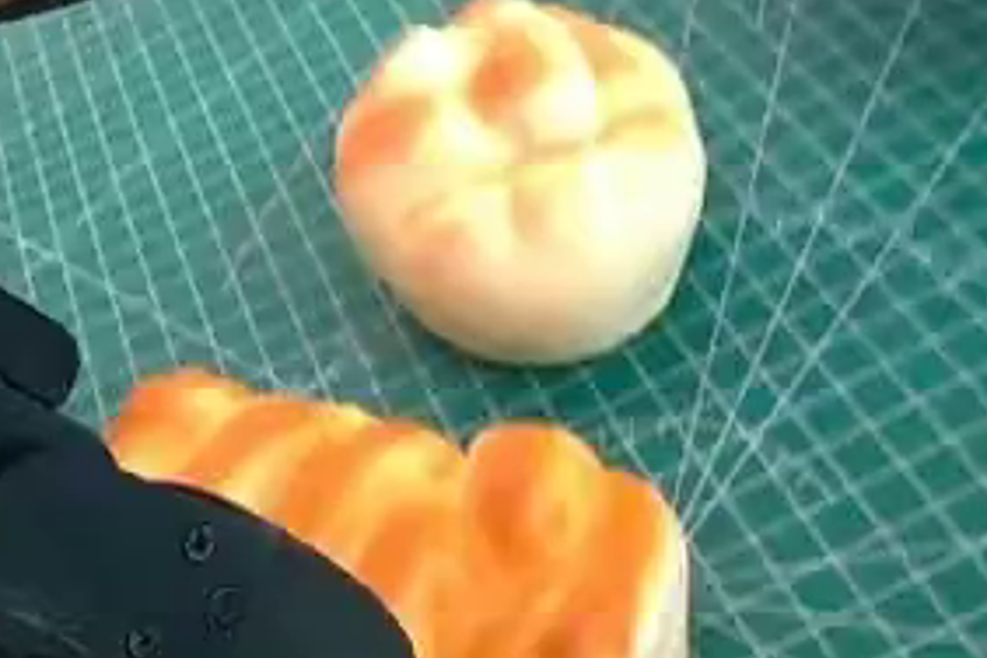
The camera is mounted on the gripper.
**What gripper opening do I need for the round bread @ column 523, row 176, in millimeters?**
around 73mm

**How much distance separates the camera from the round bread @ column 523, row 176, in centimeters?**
around 25.5cm

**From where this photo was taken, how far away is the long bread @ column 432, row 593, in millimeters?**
around 198mm

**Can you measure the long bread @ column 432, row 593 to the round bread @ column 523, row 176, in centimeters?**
around 8.9cm

